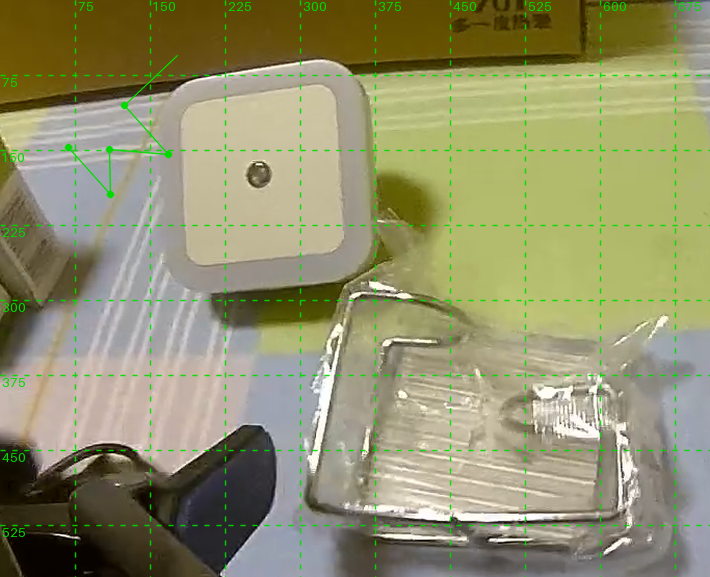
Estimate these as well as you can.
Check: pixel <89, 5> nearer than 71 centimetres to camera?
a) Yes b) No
a)
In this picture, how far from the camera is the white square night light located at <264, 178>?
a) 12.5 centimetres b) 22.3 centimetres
b)
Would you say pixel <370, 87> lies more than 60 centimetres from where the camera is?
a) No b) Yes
a)
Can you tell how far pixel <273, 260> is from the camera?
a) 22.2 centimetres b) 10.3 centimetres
a)
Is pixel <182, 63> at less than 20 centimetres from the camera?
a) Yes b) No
b)
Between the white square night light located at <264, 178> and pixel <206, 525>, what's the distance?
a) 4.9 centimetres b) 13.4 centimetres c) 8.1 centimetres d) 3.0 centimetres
b)
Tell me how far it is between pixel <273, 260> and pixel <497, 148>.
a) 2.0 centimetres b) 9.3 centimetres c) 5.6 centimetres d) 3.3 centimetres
b)
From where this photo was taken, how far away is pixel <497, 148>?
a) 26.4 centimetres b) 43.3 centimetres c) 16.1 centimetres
a)
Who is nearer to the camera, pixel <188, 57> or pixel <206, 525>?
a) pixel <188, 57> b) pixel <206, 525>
b)
